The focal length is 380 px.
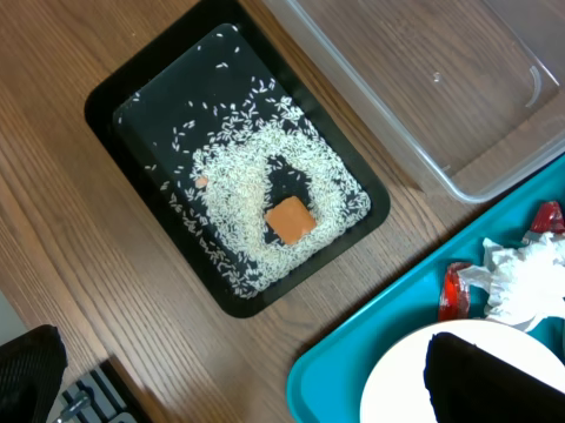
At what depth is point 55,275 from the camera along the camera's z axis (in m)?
0.40

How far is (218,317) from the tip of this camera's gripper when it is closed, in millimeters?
315

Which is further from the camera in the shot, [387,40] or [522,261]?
[387,40]

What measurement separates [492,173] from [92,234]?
41.2 centimetres

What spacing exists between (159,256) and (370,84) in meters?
0.28

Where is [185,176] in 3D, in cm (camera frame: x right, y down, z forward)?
(-10.1, -3.6, 39.1)

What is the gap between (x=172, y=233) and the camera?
39.1 centimetres

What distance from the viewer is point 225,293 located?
1.281 ft

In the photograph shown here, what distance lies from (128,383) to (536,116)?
19.38 inches

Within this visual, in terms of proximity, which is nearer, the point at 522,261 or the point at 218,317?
the point at 522,261

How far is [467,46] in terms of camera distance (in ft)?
1.27

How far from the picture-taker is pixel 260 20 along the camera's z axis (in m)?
0.39

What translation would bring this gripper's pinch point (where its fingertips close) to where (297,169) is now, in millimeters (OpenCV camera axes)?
(24, -76, 293)

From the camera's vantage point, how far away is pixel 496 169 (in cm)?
38.6

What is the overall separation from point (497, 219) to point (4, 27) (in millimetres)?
561

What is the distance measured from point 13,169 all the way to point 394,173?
0.41 meters

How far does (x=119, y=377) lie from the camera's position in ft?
1.30

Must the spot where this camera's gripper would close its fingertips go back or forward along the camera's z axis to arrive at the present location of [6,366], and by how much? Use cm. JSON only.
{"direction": "back", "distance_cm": 2.6}

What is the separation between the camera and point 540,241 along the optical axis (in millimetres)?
346

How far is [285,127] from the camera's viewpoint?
0.39 metres

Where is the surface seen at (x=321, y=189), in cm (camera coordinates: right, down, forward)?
(3.8, -2.2, 38.7)

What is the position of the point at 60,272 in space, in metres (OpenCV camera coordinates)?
(-0.245, 0.067, 0.399)

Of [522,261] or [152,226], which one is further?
[152,226]

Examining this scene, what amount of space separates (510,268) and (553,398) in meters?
0.32

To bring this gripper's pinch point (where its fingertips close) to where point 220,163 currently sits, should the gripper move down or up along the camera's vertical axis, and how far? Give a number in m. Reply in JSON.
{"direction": "up", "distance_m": 0.083}
